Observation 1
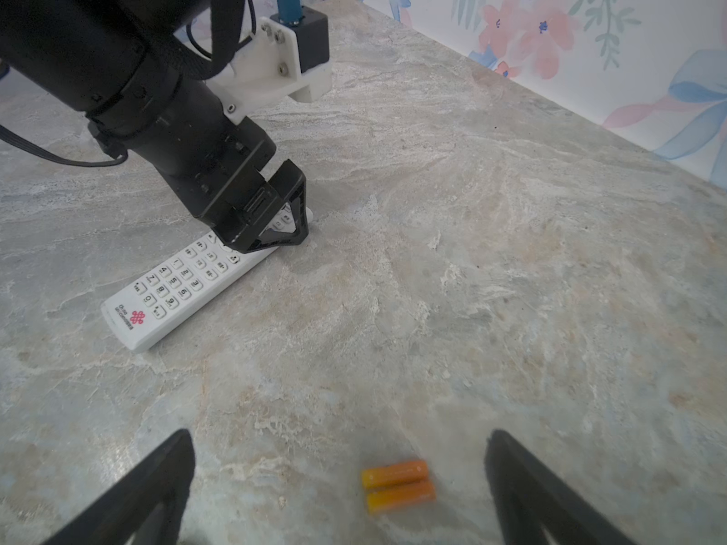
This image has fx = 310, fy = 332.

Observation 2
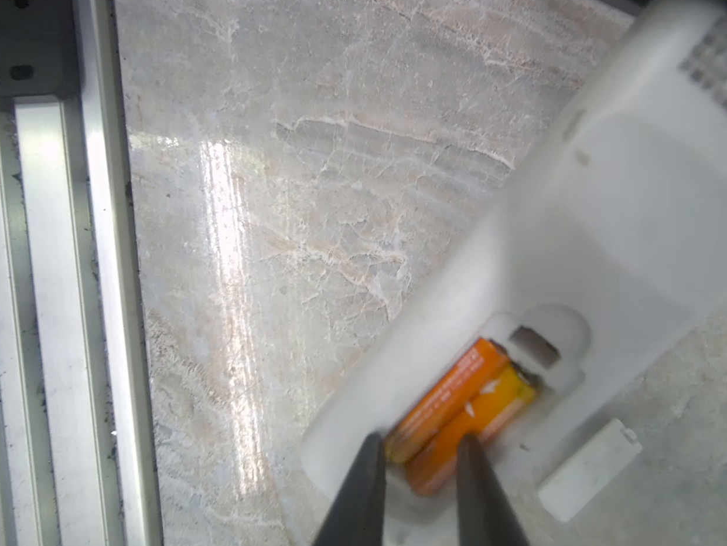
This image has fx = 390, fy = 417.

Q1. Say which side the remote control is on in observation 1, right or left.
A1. left

